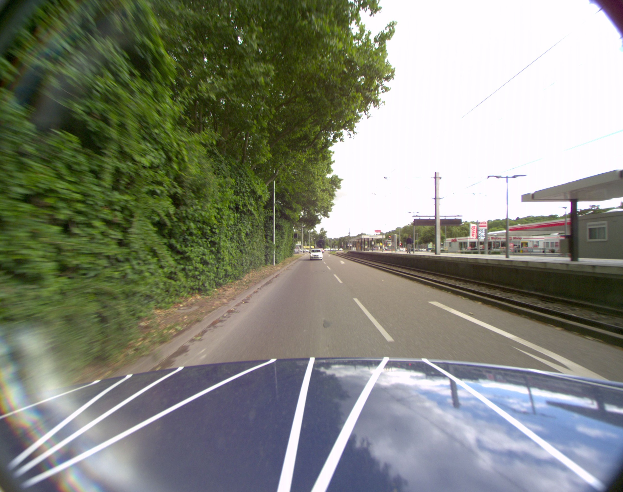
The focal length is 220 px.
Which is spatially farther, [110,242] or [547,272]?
[547,272]

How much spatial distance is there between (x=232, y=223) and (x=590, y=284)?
38.0 feet

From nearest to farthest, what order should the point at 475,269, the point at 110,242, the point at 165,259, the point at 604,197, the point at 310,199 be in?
the point at 110,242 < the point at 165,259 < the point at 604,197 < the point at 475,269 < the point at 310,199

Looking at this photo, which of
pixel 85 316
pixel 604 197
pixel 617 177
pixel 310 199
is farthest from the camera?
pixel 310 199

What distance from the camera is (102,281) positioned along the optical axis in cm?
278

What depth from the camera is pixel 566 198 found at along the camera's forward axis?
7484 millimetres

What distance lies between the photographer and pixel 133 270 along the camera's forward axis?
327cm

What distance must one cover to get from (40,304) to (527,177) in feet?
54.1

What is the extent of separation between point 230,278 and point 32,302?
6121mm

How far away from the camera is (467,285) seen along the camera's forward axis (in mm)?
9754

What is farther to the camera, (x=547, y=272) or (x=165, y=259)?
(x=547, y=272)

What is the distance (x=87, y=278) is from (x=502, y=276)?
508 inches

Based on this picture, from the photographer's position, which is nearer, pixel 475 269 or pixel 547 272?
pixel 547 272

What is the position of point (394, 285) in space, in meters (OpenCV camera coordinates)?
(3.45, 1.58, 9.24)

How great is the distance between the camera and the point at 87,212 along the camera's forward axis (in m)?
2.52

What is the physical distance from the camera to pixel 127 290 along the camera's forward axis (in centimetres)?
304

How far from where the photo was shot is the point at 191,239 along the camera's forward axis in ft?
19.9

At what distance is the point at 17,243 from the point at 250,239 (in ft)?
30.5

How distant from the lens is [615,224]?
11.4 meters

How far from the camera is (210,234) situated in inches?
257

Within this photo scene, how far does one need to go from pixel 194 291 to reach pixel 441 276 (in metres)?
13.1

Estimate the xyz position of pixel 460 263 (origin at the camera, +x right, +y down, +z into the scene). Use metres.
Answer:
(7.66, 0.80, 11.37)

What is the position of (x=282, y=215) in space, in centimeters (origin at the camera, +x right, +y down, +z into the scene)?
(-258, -285, 1893)
